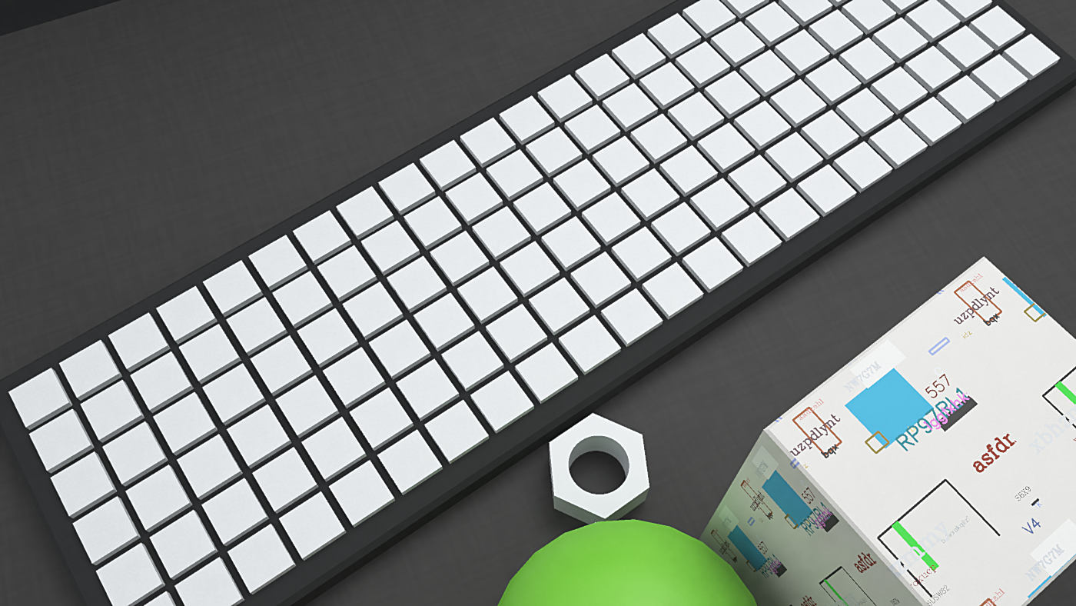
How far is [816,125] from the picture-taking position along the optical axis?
1.298ft

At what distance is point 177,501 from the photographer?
331 mm

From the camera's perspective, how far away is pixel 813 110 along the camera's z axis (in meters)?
0.40

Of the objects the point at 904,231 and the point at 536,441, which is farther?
the point at 904,231

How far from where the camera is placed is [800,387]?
0.36 m

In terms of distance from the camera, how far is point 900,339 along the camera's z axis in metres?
0.24

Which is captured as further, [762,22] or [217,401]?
[762,22]

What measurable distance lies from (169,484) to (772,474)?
0.669ft

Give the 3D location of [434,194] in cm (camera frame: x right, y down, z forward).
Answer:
(-4.0, -4.3, 38.6)

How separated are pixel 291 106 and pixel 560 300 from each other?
0.15 m

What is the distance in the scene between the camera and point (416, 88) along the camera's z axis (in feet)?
1.40

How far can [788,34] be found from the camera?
1.376 feet

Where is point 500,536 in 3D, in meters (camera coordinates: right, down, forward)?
(-0.013, 0.081, 0.341)

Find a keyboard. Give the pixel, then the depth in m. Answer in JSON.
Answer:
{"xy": [494, 288], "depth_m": 0.365}

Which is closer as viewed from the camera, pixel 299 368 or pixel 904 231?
pixel 299 368

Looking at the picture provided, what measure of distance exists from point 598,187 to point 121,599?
22.1cm

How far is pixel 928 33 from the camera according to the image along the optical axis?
0.42 m

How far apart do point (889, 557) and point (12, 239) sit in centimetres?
34.9
